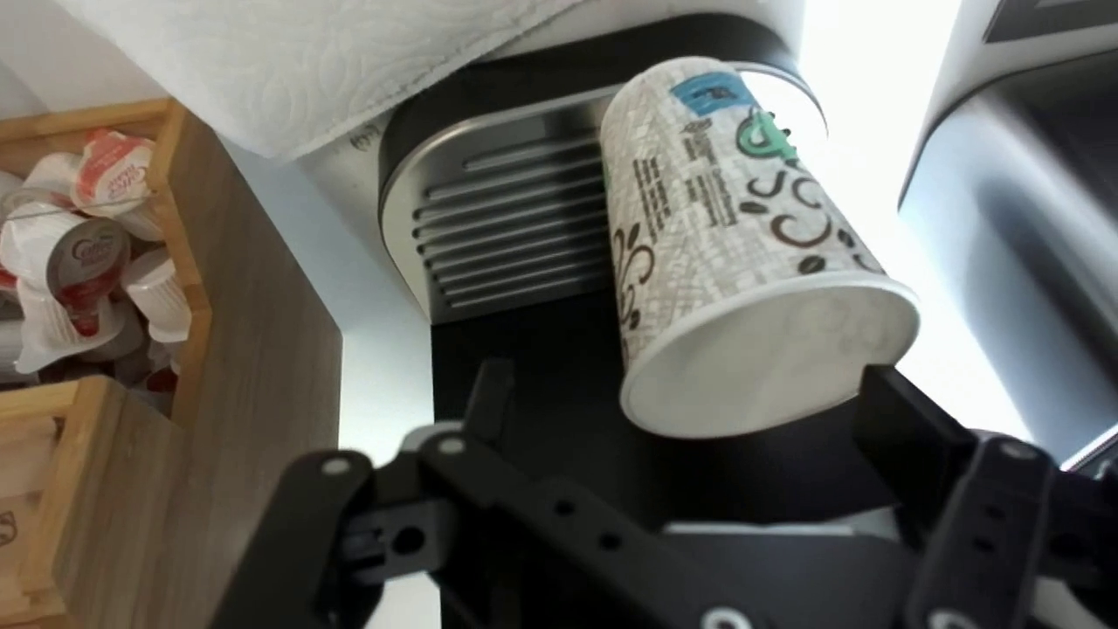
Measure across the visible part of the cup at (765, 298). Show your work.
Physical size ≈ 11.7 cm
Edge pixels: (749, 88), (775, 427)
Apparent size = √((775 - 749)² + (427 - 88)²) = 340 px
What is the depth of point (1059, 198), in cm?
28.0
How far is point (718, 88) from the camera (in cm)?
21.4
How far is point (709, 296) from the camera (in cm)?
16.3
